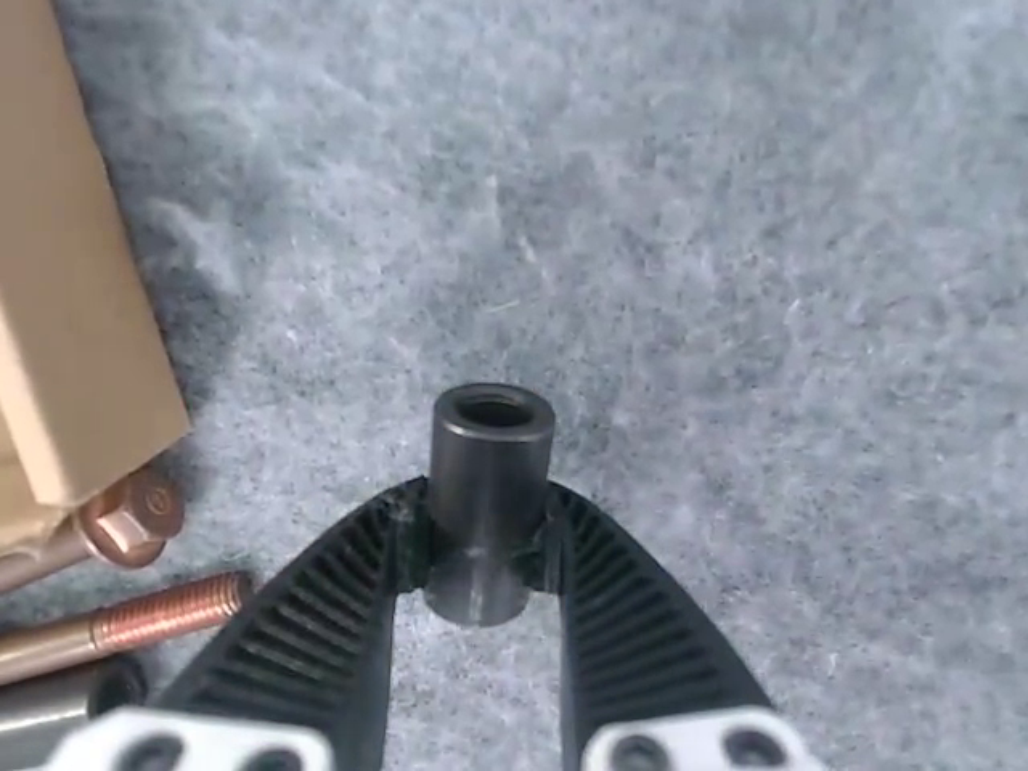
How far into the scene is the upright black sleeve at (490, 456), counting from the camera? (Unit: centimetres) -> 10.5 centimetres
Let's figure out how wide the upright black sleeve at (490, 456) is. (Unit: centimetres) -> 1.9 centimetres
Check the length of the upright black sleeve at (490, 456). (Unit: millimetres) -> 39 millimetres
